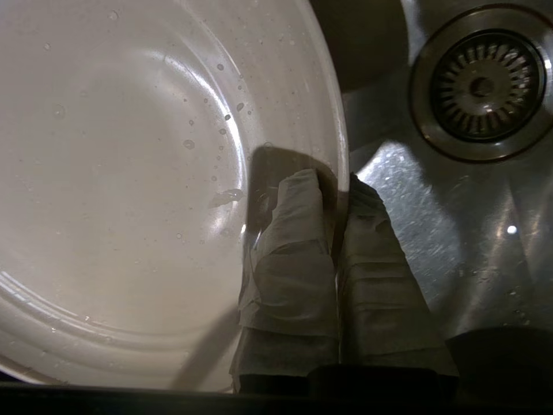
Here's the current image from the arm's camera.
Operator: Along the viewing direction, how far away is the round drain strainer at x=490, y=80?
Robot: Roughly 263 mm.
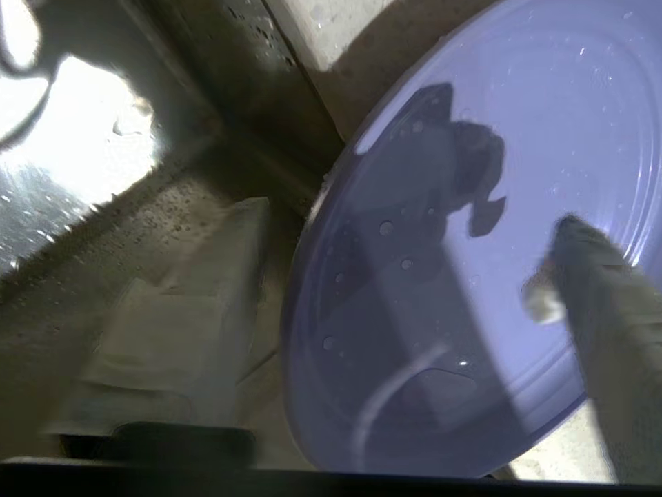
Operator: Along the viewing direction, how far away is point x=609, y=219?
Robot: Roughly 186 mm.
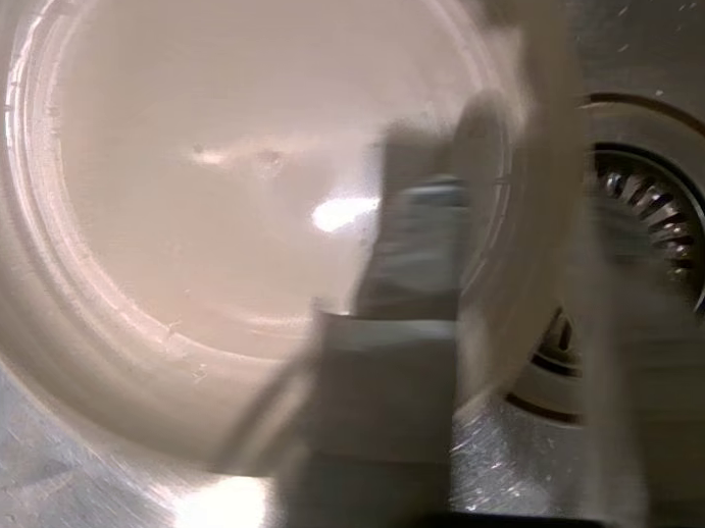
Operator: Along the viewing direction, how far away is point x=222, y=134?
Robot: Roughly 191 mm.
